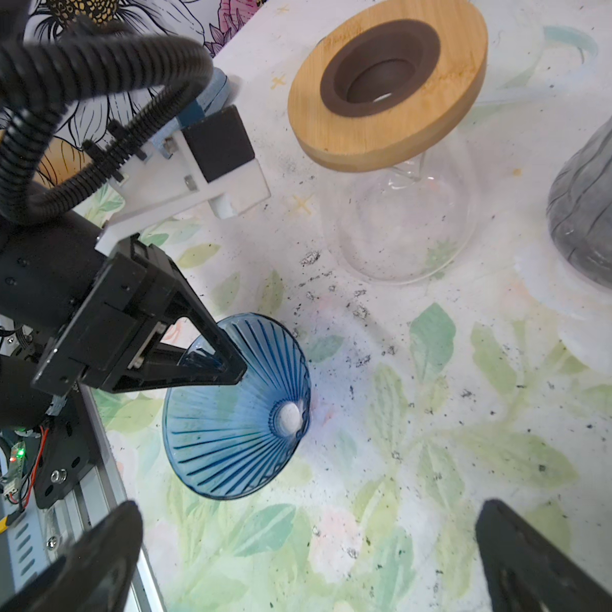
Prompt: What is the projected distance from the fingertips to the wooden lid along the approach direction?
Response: Roughly 123 mm.

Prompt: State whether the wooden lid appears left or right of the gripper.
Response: Right.

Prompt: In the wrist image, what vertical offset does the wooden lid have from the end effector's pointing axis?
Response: Up: 100 mm.

